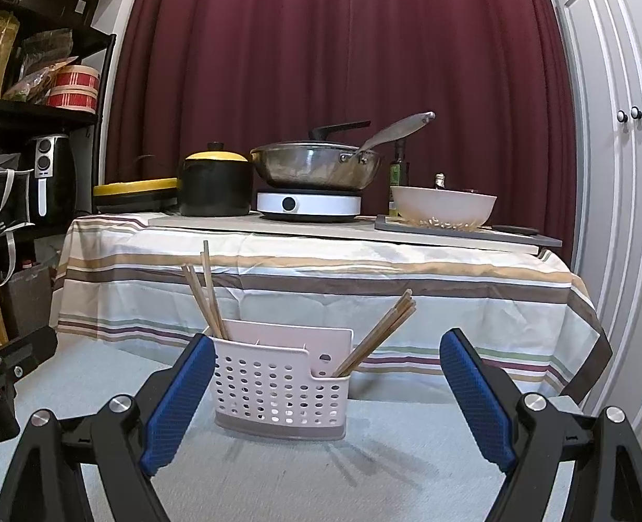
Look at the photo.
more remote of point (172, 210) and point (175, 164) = Point (175, 164)
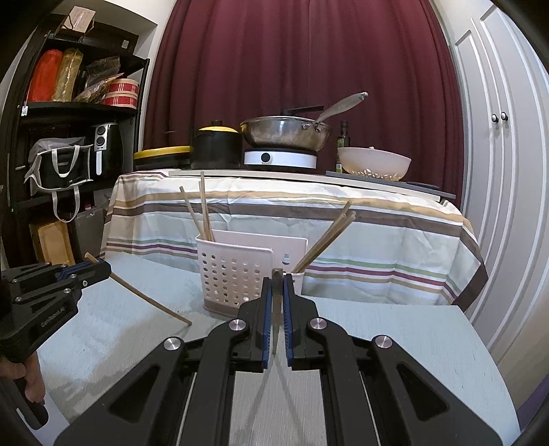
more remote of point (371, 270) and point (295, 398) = Point (371, 270)
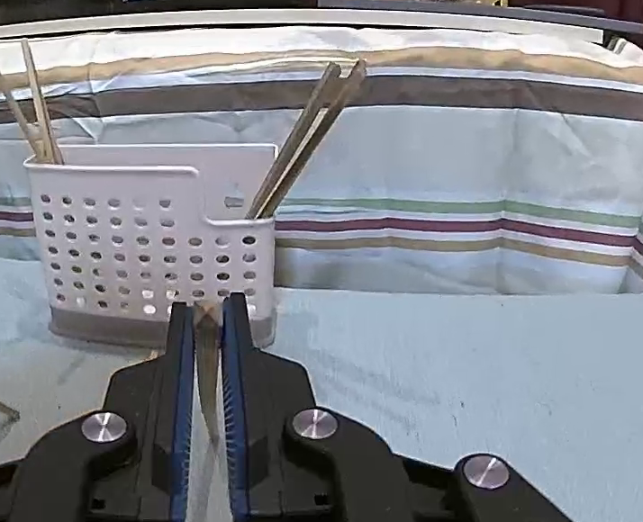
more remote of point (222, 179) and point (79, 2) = Point (79, 2)
